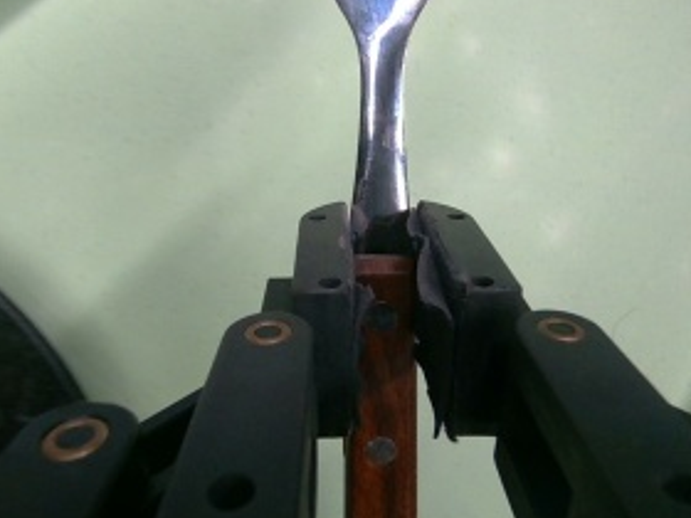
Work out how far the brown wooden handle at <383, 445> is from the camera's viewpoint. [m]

0.096m

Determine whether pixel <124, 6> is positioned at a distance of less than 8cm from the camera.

No

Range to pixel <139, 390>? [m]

0.151m

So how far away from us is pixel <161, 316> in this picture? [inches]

6.1in

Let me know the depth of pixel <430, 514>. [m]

0.169m

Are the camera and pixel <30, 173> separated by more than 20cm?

No

